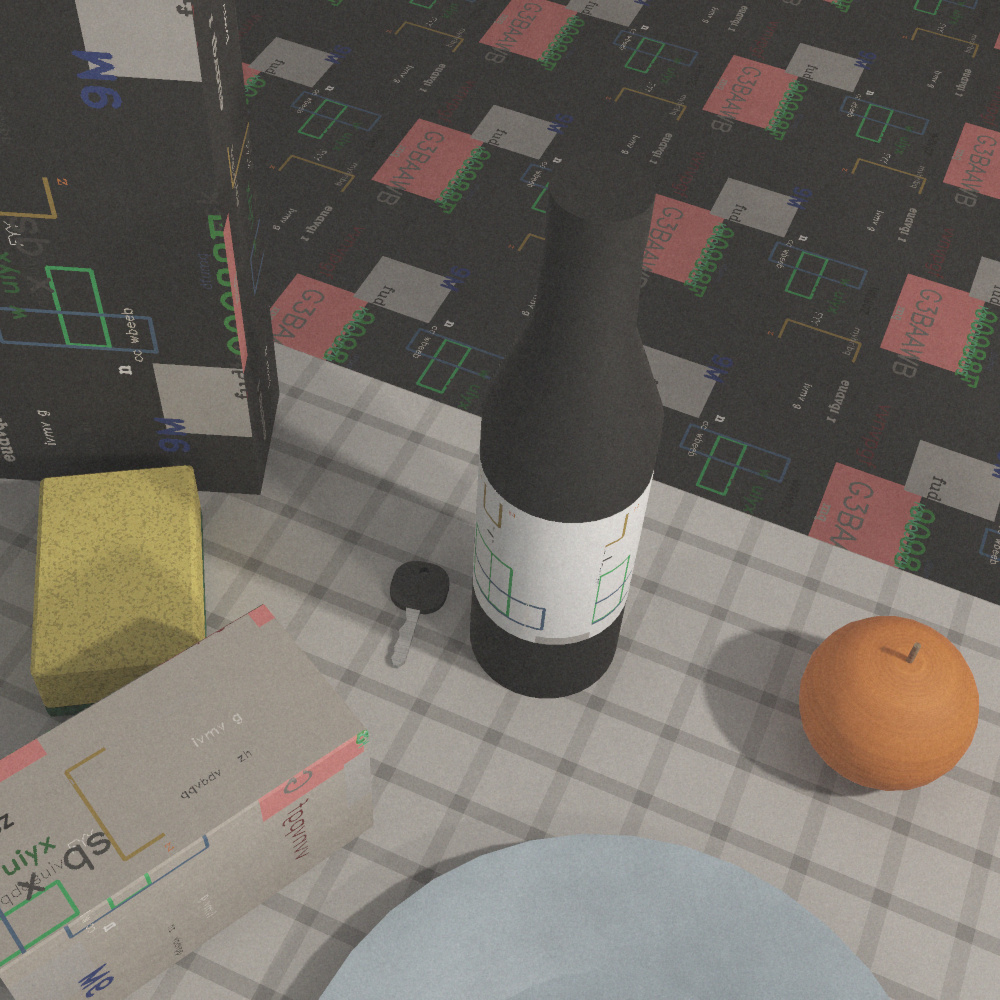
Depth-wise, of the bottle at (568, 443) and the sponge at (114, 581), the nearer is the bottle.
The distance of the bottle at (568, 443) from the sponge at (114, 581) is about 20 cm.
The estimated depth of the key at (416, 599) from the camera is 58 cm.
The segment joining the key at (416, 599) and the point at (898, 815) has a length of 21 cm.
